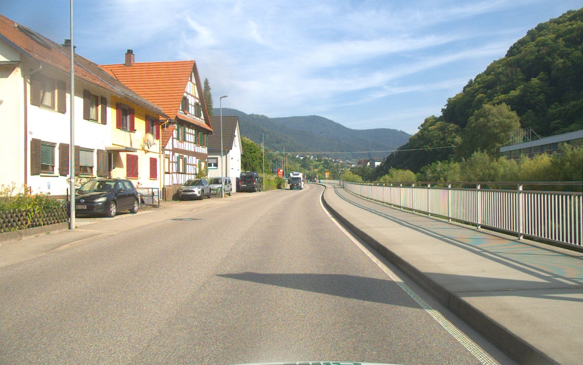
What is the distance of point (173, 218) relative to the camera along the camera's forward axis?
67.2 feet

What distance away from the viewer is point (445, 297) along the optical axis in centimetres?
638

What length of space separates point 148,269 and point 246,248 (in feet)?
10.1

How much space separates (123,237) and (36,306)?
763 cm

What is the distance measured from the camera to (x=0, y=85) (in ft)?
59.5

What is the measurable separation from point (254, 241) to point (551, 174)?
2453 inches

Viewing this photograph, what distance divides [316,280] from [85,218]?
13755mm

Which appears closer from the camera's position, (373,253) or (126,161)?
(373,253)

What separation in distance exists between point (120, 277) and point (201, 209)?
1873cm

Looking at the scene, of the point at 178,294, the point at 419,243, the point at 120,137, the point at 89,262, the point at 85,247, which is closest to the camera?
the point at 178,294

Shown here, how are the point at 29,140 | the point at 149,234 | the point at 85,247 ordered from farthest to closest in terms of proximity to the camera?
1. the point at 29,140
2. the point at 149,234
3. the point at 85,247

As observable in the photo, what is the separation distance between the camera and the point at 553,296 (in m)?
5.71

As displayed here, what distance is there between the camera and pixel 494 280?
6658 mm

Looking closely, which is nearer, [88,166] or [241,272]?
[241,272]

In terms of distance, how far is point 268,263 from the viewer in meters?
9.35

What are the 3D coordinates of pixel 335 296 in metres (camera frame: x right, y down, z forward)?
(0.55, 1.54, 6.79)

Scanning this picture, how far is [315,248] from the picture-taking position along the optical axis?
1138 centimetres

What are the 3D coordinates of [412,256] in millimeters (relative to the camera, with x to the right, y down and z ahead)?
(2104, 1331, 8878)

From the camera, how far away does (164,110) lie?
38.7 m

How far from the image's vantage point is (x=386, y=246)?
34.3ft

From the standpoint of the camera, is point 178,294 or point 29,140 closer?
point 178,294

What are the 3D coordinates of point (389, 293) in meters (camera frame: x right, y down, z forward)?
(1.31, 1.53, 6.88)

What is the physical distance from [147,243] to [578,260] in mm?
9287
